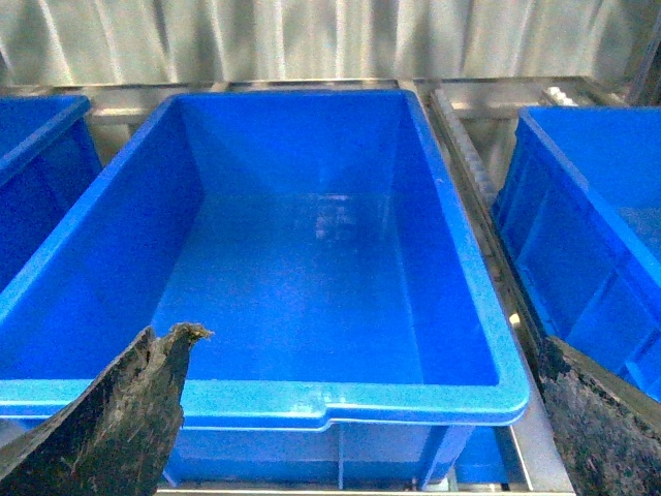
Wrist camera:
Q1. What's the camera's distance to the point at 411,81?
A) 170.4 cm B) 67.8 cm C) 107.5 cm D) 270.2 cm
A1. C) 107.5 cm

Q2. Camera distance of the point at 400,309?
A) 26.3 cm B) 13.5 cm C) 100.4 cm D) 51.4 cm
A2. D) 51.4 cm

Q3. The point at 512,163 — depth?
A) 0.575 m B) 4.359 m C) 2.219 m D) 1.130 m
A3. A) 0.575 m

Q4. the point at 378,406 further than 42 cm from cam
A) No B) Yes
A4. A) No

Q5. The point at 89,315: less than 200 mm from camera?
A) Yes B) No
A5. B) No

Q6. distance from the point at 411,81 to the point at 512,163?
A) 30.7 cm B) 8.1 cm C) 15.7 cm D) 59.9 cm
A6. D) 59.9 cm

